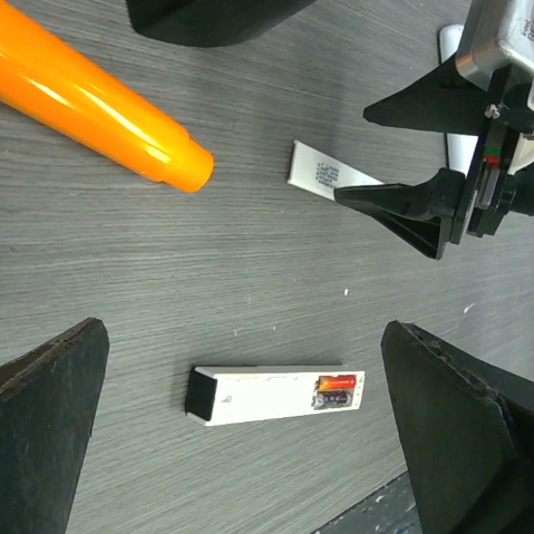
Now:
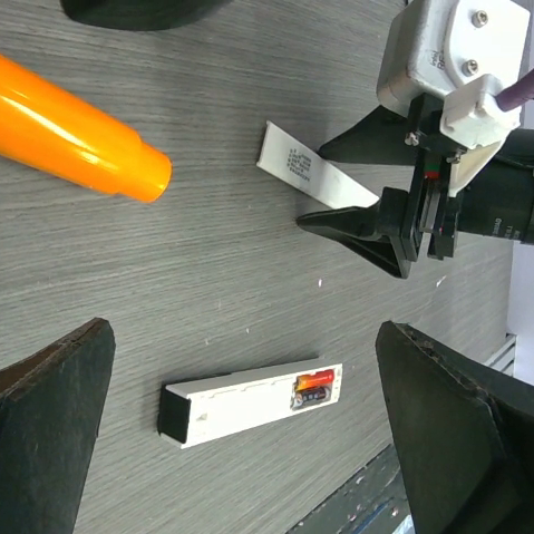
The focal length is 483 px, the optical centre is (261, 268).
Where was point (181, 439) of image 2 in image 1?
[206, 417]
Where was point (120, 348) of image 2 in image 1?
[156, 326]
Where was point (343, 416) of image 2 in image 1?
[365, 428]
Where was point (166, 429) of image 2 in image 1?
[193, 409]
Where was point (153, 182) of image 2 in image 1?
[195, 174]
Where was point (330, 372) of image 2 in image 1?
[352, 378]
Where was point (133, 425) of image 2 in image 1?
[162, 401]
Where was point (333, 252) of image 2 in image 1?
[360, 264]
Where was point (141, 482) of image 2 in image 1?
[165, 457]
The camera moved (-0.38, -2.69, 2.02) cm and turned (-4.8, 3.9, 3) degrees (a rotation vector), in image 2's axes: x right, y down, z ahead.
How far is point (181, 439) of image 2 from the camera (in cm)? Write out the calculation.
Same point in image 1: (206, 417)
Lens distortion: small
Without the rotation = (206, 417) rotated by (4.8, -3.9, -3) degrees = (181, 378)
Disparity in y = 378 - 439 = -61 px
Pixels from centre = 378 - 268 = 110 px
Depth = (focal length * move down - pixels from centre * move ahead) / disparity = (483 * (-2.69) - 110 * 2.02) / (-61) = (-1299.27 - 222.2) / (-61) = -1521.47 / (-61) = 24.9 cm
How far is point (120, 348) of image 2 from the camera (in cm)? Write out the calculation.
Same point in image 1: (156, 326)
Lens distortion: small
Without the rotation = (156, 326) rotated by (4.8, -3.9, -3) degrees = (124, 292)
Disparity in y = 292 - 348 = -56 px
Pixels from centre = 292 - 268 = 24 px
Depth = (focal length * move down - pixels from centre * move ahead) / disparity = (483 * (-2.69) - 24 * 2.02) / (-56) = (-1299.27 - 48.48) / (-56) = -1347.75 / (-56) = 24.1 cm
